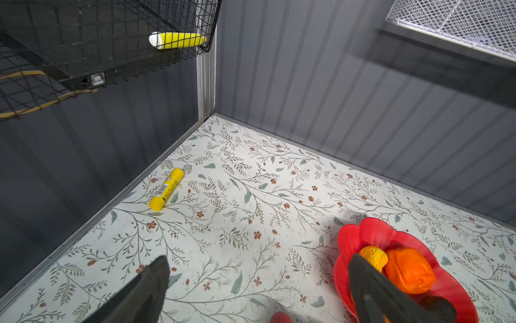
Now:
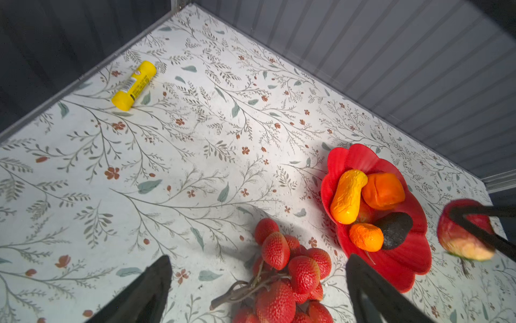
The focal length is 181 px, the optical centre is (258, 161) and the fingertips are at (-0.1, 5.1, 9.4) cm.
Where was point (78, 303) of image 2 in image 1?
out of view
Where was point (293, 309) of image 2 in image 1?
out of view
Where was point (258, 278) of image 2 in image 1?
out of view
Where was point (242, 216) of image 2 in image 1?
[256, 309]
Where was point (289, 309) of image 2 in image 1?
out of view
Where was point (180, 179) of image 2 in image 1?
[198, 272]
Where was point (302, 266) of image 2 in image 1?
out of view
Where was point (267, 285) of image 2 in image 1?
out of view
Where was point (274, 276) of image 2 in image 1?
out of view
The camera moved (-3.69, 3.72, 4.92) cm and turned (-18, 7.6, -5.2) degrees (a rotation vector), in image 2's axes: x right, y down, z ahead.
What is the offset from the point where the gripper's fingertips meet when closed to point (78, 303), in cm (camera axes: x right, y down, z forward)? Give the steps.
Match in image 1: out of view, so can't triangulate
Depth: about 19.4 cm
Right of the camera: about -19.3 cm
Down from the camera: about 14.2 cm
Offset = (right, down, depth) - fingertips = (-19.3, 14.2, 19.4) - (-0.1, 5.1, 9.4) = (-19.2, 9.1, 10.0) cm
If I closed now, would that point be between the fingertips? no
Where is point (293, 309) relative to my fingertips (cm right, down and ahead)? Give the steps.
Match in image 1: out of view, so can't triangulate
Depth: about 19.0 cm
Right of the camera: about 3.7 cm
Down from the camera: about 14.5 cm
Offset = (right, down, depth) - fingertips = (3.7, 14.5, 19.0) - (-0.1, 5.1, 9.4) = (3.8, 9.4, 9.6) cm
If I closed now, would that point be between the fingertips? no
